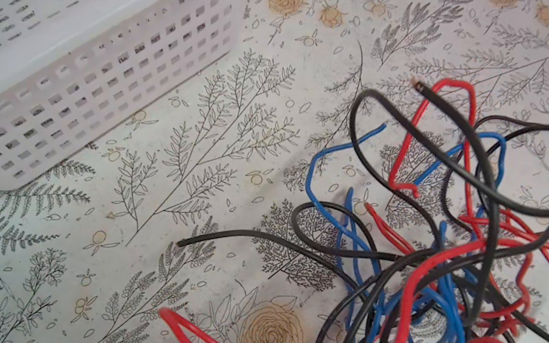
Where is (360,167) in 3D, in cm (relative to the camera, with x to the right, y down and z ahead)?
(5.9, 0.0, 27.8)

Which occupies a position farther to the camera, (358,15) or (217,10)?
(358,15)

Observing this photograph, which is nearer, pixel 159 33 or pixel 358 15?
pixel 159 33

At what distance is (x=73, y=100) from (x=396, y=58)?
0.735 ft

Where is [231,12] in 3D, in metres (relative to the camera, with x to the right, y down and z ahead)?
(-0.027, -0.091, 0.283)

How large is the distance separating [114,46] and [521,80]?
28.0 centimetres

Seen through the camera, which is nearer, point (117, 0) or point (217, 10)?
point (117, 0)

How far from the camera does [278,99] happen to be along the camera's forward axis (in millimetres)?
307

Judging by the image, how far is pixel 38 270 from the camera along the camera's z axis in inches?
9.90

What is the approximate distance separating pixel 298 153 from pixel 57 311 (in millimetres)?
178

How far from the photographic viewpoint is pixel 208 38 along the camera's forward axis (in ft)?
0.940

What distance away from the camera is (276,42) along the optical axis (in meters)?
0.332

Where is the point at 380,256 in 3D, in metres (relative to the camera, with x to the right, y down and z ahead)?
(0.064, 0.049, 0.237)

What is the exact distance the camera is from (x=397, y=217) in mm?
260

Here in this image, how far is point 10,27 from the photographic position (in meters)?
0.334

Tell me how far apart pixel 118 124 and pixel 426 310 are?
9.40 inches

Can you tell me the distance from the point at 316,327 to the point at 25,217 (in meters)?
0.198

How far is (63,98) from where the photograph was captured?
233 millimetres

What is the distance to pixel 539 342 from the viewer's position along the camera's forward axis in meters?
0.218

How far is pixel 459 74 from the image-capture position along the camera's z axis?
31.3cm

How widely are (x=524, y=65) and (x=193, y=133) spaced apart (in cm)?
25.3

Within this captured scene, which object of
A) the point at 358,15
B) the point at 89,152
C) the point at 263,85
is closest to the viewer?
the point at 89,152

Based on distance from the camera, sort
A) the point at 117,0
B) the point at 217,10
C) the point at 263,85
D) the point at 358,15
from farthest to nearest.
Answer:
the point at 358,15
the point at 263,85
the point at 217,10
the point at 117,0
